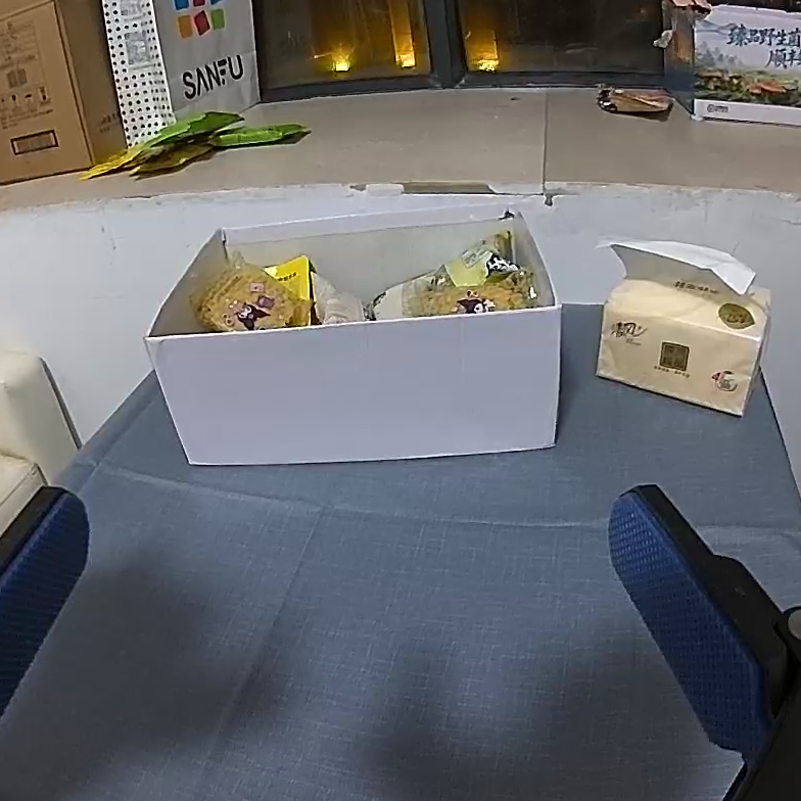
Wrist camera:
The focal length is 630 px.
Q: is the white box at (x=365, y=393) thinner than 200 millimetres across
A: Nope.
